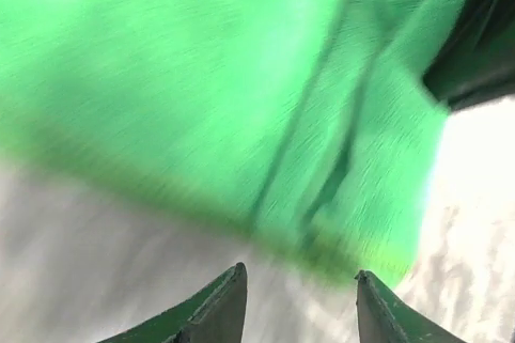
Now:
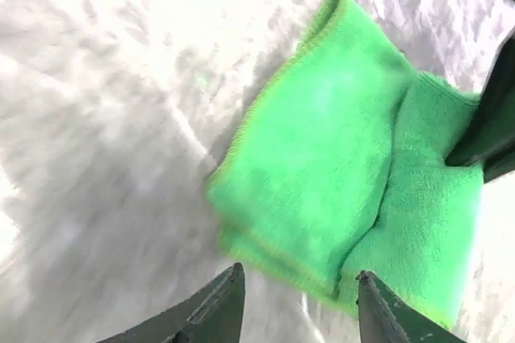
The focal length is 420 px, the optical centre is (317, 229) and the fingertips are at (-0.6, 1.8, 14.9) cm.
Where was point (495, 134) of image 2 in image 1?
[492, 54]
